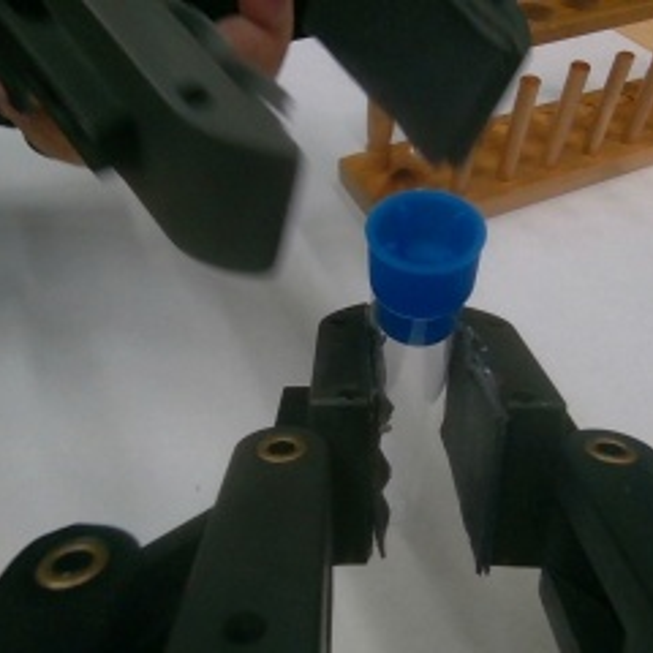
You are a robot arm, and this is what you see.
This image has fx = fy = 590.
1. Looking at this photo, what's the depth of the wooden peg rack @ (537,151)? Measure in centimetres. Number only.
34.3
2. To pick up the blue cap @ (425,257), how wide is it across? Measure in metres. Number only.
0.012
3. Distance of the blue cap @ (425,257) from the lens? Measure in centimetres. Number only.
6.9
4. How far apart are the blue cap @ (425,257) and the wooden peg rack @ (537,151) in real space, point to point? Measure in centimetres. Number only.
30.5
